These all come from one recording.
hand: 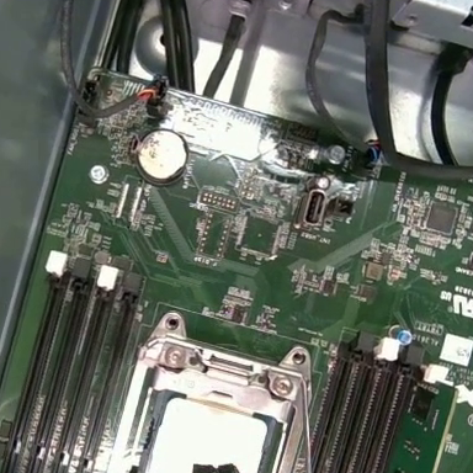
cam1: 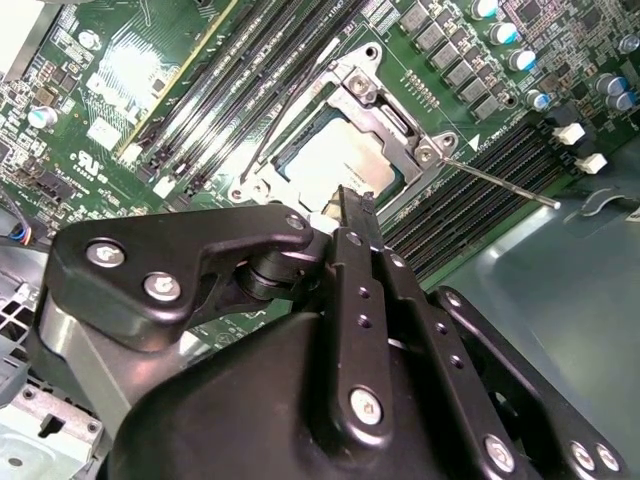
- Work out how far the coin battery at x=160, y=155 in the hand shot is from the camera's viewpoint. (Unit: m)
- 0.200 m
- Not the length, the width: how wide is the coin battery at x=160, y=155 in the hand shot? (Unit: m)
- 0.021 m
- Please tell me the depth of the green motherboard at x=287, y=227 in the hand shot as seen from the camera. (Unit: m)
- 0.207 m
